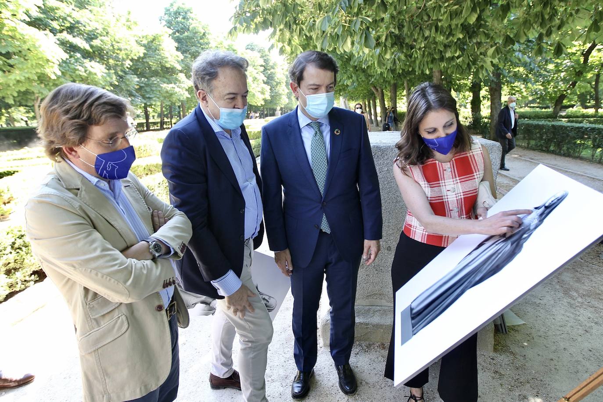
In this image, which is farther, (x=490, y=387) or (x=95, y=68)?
(x=95, y=68)

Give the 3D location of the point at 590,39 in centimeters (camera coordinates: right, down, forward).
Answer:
(254, -142, 305)

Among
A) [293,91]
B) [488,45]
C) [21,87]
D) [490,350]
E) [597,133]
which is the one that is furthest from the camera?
[21,87]

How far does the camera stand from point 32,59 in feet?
41.4

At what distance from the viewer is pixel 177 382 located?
1.87 m

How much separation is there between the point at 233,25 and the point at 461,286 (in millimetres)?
4048

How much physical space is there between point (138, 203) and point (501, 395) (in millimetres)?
2696

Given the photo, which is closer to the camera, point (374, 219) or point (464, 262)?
point (464, 262)

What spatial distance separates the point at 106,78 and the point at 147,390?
68.6 ft

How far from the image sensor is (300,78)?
85.9 inches

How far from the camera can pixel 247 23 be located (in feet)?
13.5

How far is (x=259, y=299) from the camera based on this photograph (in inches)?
84.9

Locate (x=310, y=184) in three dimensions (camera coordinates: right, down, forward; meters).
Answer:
(0.05, -0.10, 2.21)

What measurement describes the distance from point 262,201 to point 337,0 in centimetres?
207

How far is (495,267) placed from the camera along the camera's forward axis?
133 centimetres

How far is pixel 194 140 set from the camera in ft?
5.91

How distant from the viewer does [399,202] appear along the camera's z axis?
9.59 ft

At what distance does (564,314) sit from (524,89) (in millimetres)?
22648

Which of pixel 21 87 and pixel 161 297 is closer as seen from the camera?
pixel 161 297

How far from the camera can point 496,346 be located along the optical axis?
2.95m

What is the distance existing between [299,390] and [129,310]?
1565 mm

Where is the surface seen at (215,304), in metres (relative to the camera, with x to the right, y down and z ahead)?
(-0.57, 0.68, 2.29)

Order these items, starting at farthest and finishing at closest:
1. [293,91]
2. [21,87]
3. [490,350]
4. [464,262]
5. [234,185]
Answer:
[21,87]
[490,350]
[293,91]
[234,185]
[464,262]
